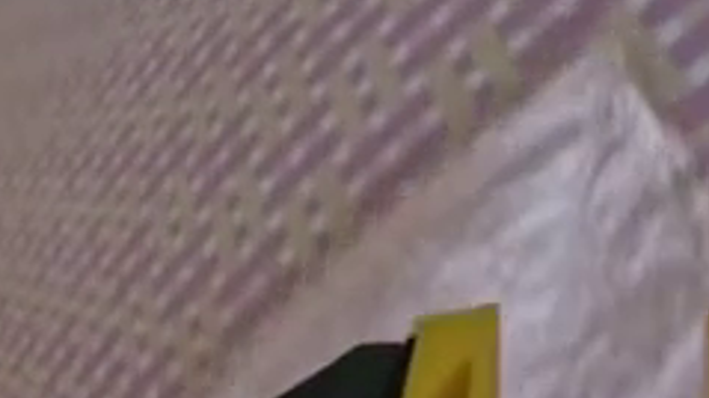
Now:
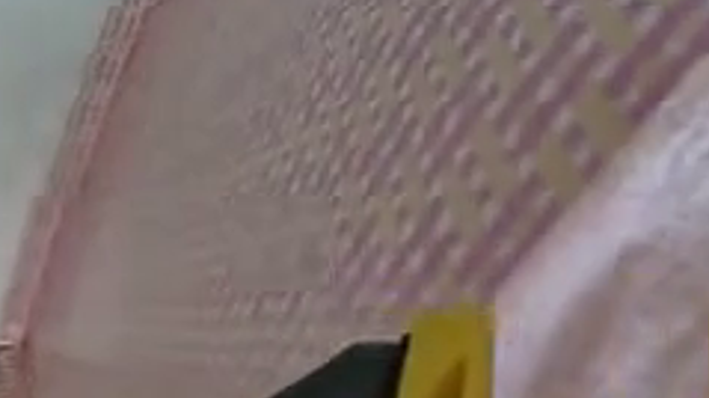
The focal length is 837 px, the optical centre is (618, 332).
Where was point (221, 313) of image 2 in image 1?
[61, 187]
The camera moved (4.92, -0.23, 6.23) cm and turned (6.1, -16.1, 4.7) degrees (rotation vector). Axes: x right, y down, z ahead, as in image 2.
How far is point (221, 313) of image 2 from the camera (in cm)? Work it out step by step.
Match in image 1: (61, 187)
Lens distortion: too large to triangulate
Depth ≈ 65.9 cm
